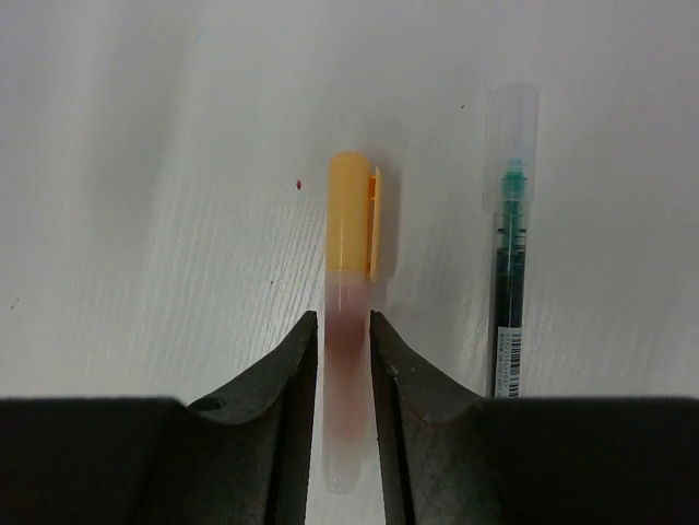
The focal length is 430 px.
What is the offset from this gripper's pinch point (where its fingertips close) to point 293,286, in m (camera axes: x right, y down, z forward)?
(-0.020, -0.012, 0.020)

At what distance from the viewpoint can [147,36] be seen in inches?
7.03

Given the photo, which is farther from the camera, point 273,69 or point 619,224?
point 273,69

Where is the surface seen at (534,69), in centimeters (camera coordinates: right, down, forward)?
(6.6, -6.9, 15.0)

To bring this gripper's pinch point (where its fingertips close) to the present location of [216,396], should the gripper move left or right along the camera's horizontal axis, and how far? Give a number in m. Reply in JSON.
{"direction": "left", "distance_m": 0.023}

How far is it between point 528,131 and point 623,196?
0.129 ft

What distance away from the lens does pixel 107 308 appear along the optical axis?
7.30 inches

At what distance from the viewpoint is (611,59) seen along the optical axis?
14.6 cm

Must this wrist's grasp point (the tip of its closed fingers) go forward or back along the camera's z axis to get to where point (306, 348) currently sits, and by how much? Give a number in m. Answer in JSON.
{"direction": "back", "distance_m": 0.032}

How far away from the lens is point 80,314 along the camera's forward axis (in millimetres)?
188

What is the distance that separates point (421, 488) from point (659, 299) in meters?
0.129

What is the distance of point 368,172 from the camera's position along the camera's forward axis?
0.151m

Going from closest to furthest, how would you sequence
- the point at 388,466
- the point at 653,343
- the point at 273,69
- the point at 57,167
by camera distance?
the point at 388,466 < the point at 653,343 < the point at 273,69 < the point at 57,167

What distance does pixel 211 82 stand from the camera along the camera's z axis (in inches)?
6.83

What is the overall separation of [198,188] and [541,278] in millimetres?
138

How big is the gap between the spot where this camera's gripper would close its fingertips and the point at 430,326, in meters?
0.034

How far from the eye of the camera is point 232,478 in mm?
56

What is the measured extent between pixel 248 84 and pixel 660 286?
16.9 cm

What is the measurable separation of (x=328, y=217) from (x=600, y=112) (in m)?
0.101

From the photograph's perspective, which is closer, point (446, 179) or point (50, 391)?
point (446, 179)

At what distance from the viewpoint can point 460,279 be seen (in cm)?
15.7

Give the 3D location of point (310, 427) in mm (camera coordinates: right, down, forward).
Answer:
(-11, 49, 128)

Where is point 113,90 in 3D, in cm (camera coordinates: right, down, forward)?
(-10.1, -7.5, 18.2)

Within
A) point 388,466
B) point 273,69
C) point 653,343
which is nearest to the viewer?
point 388,466

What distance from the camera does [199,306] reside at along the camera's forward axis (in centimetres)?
17.7

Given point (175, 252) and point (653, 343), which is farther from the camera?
point (175, 252)

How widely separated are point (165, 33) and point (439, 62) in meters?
0.114
